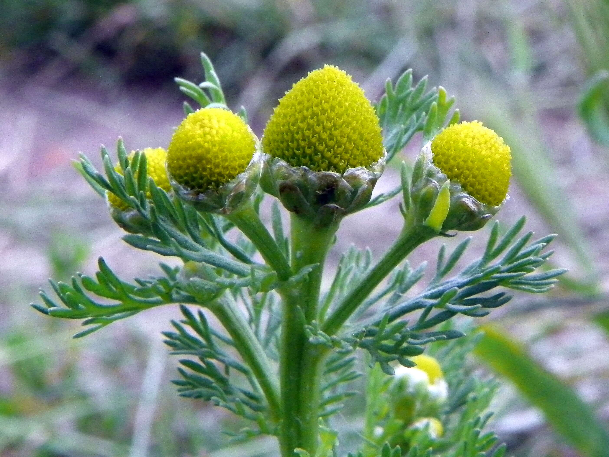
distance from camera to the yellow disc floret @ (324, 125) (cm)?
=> Around 5.8 cm.
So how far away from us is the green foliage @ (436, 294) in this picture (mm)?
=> About 63 mm from the camera.
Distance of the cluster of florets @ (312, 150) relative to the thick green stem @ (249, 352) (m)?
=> Estimated: 0.016 m.
